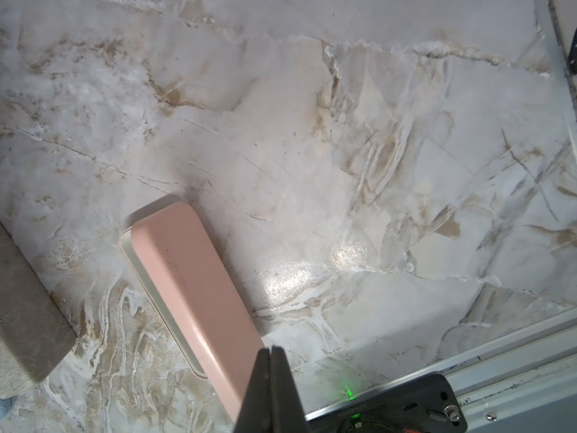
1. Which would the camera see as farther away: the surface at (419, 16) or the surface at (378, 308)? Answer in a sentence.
Of the surface at (419, 16) and the surface at (378, 308), the camera is farther from the surface at (378, 308).
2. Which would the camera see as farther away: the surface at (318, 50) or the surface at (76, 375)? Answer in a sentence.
Of the surface at (318, 50) and the surface at (76, 375), the camera is farther from the surface at (76, 375).
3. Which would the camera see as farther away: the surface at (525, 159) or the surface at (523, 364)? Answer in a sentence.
Of the surface at (525, 159) and the surface at (523, 364), the camera is farther from the surface at (523, 364).
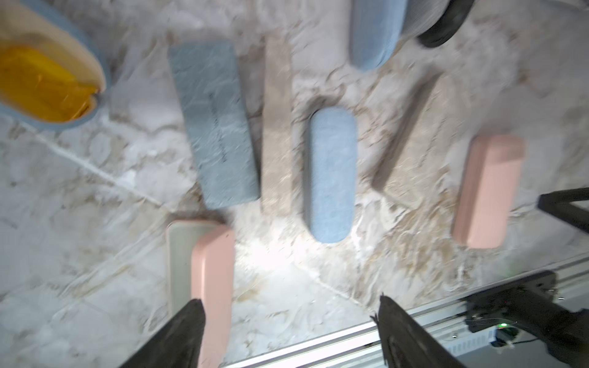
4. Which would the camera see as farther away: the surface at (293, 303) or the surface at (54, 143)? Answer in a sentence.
Of the surface at (293, 303) and the surface at (54, 143), the camera is farther from the surface at (293, 303).
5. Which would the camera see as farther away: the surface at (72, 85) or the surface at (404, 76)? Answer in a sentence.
Of the surface at (72, 85) and the surface at (404, 76), the camera is farther from the surface at (404, 76).
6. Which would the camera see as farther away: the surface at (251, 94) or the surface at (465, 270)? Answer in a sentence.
Of the surface at (251, 94) and the surface at (465, 270), the camera is farther from the surface at (465, 270).
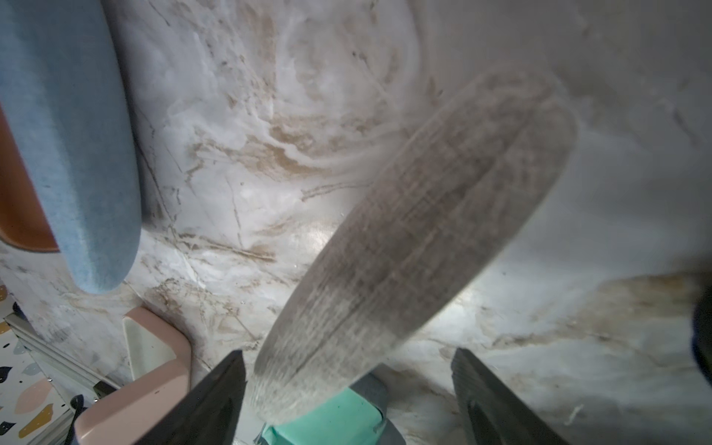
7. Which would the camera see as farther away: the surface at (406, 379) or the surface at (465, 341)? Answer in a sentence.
Of the surface at (406, 379) and the surface at (465, 341), the camera is farther from the surface at (406, 379).
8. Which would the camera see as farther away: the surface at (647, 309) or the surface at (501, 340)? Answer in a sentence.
Of the surface at (647, 309) and the surface at (501, 340), the camera is farther from the surface at (501, 340).
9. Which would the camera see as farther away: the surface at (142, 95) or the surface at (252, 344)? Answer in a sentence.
Of the surface at (142, 95) and the surface at (252, 344), the camera is farther from the surface at (252, 344).
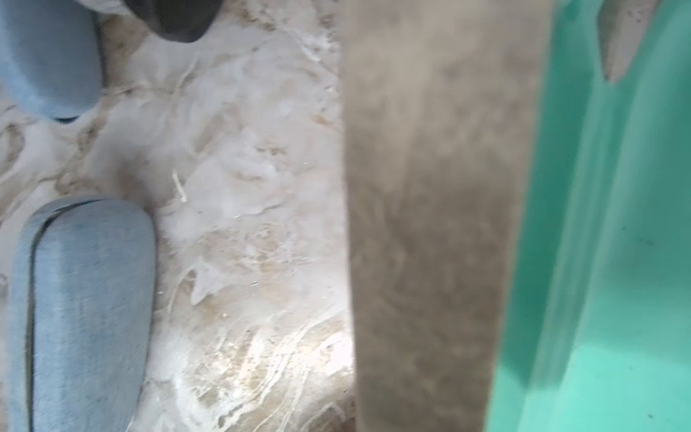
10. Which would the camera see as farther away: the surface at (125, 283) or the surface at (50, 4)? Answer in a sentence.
Of the surface at (125, 283) and the surface at (50, 4), the camera is farther from the surface at (125, 283).
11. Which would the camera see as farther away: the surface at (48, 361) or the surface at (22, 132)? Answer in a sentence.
Of the surface at (48, 361) and the surface at (22, 132), the camera is farther from the surface at (22, 132).
